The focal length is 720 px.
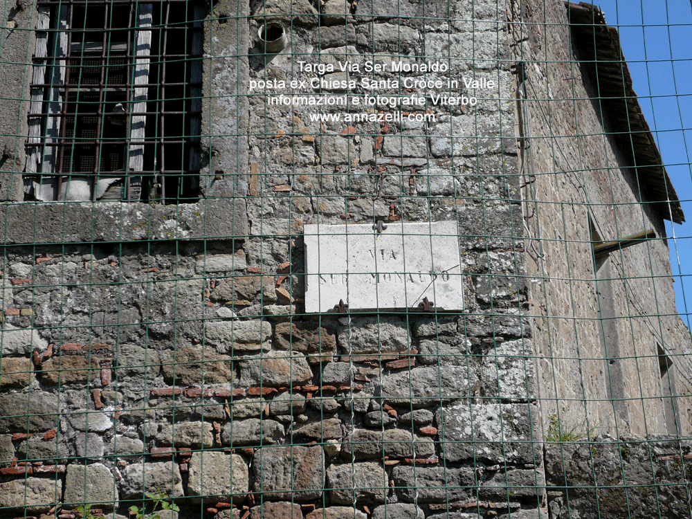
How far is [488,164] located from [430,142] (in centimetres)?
34

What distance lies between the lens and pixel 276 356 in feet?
11.7

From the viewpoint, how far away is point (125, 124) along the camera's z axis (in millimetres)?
4086

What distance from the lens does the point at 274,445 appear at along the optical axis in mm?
3453

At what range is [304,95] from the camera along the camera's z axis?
3.96 meters

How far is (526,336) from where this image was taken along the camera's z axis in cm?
359

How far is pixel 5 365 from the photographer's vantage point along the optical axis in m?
3.62

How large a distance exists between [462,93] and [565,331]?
1888mm

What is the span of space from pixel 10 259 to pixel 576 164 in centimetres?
447

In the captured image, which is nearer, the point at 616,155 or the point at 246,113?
the point at 246,113

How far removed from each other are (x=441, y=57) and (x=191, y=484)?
2.61 m

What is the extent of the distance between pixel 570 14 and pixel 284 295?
3753 millimetres

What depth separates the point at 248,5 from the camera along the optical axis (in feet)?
13.5

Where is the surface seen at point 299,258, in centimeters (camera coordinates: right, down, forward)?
(-24, -1, 371)

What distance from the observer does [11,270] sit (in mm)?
3744

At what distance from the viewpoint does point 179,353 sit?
360 cm

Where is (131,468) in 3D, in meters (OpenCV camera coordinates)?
(-1.03, 1.00, 3.44)

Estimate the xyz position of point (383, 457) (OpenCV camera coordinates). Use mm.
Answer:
(177, 942, 3420)

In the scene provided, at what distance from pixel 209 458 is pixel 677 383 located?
25.5 feet

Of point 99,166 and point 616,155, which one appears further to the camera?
point 616,155
